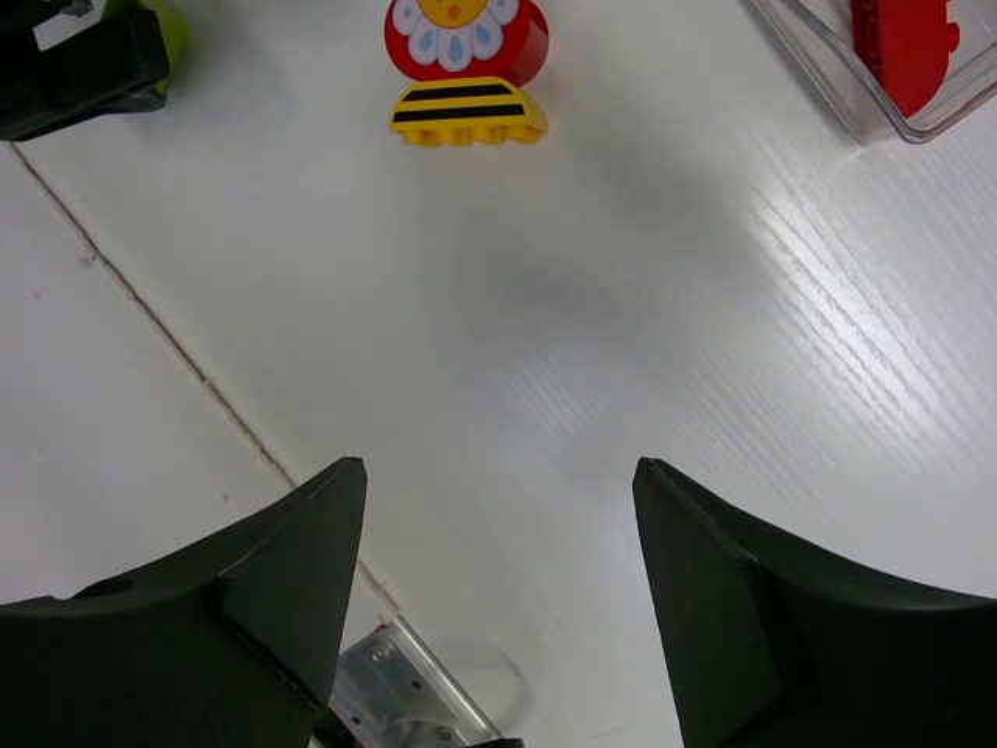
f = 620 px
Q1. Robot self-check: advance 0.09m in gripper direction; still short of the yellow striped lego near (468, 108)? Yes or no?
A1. Yes

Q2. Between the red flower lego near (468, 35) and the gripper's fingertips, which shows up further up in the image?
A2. The red flower lego near (468, 35) is further up in the image.

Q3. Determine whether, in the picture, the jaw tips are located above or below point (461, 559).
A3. In the picture, the jaw tips are above point (461, 559).

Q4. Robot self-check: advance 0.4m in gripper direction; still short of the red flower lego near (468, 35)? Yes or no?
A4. No

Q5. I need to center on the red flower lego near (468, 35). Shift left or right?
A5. With respect to the fingers, the red flower lego near (468, 35) is located on the left.

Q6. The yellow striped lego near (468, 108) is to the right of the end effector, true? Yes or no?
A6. No

